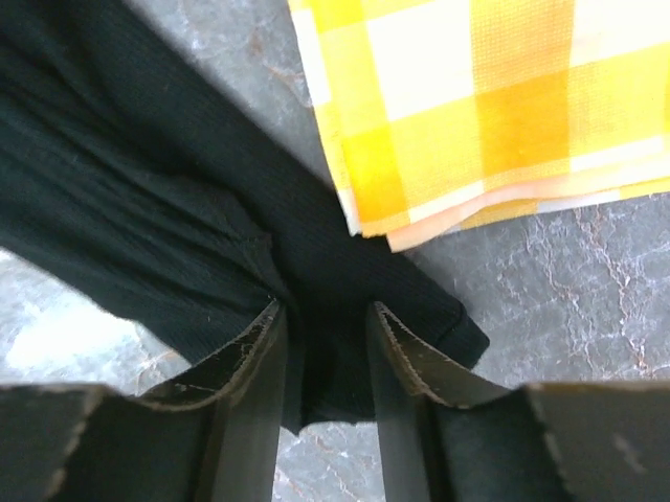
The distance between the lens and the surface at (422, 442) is 6.7 centimetres.
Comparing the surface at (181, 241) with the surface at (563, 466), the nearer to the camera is the surface at (563, 466).
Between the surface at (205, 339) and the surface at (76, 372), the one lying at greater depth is the surface at (76, 372).
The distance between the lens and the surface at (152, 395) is 6.9 centimetres.
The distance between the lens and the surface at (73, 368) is 17.7 centimetres.
